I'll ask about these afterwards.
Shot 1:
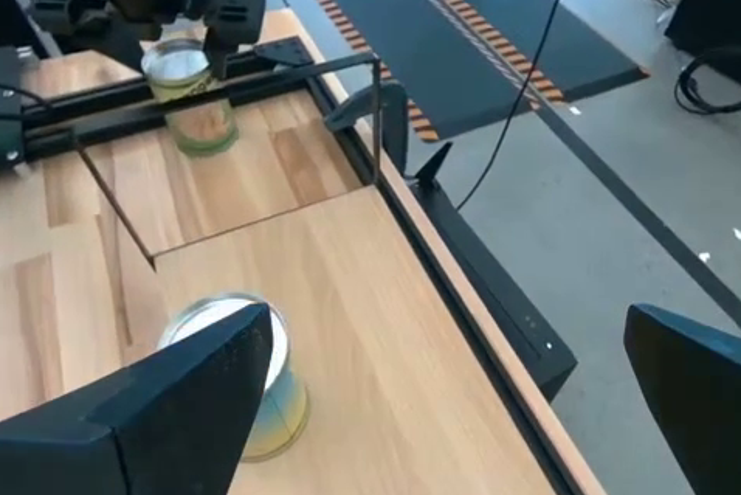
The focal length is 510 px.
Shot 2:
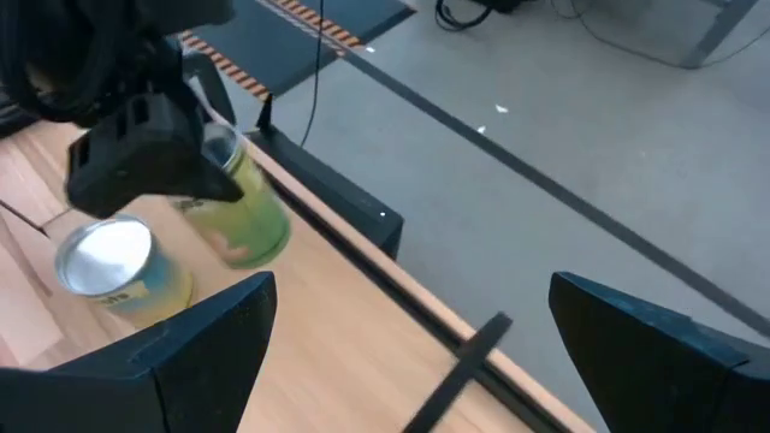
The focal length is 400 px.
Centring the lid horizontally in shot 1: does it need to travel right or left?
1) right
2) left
1
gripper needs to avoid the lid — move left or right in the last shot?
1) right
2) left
1
